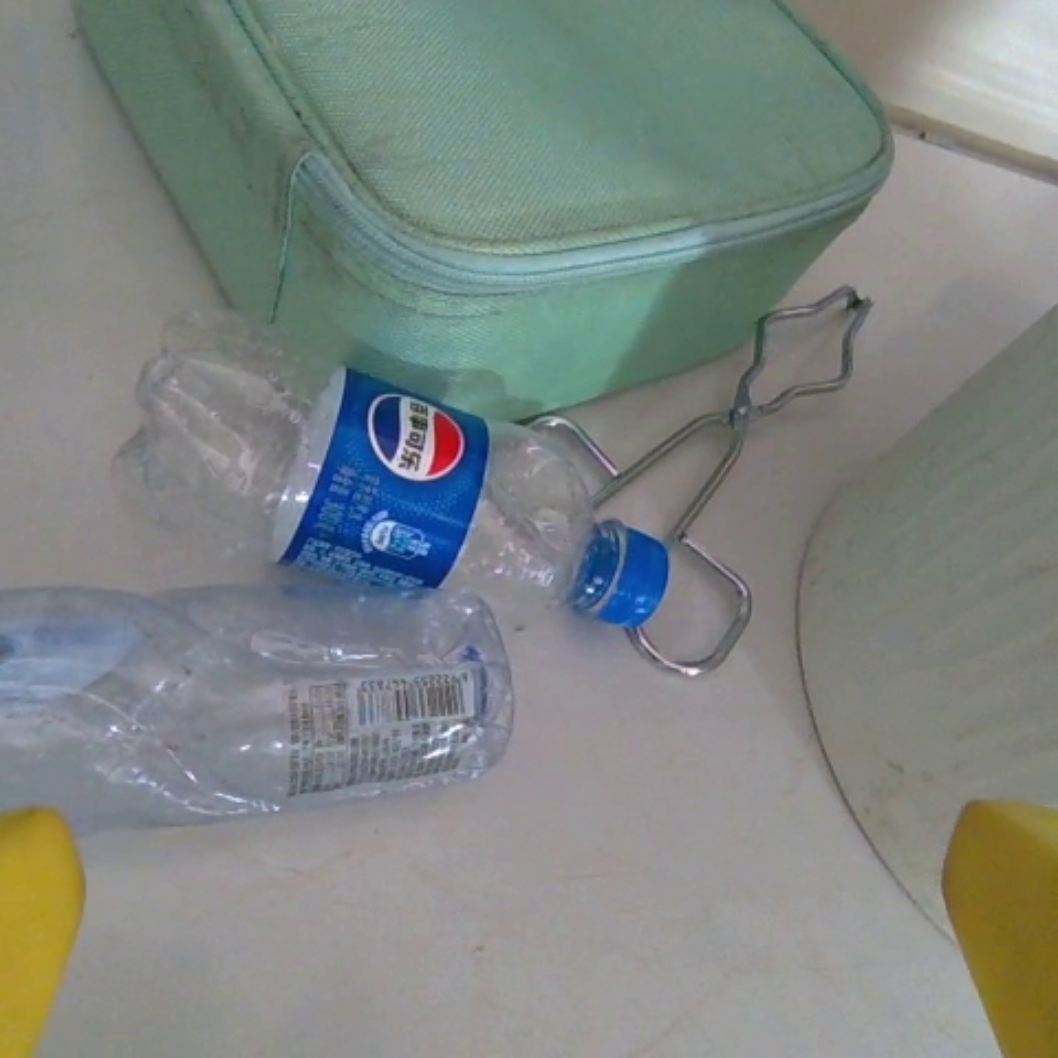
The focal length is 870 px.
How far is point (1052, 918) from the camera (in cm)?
7.7
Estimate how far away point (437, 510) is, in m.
0.221
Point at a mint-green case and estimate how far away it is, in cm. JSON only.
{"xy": [516, 155], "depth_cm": 23.4}
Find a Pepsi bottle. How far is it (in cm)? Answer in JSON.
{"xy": [411, 488], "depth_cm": 21.9}
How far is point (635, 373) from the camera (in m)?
0.320
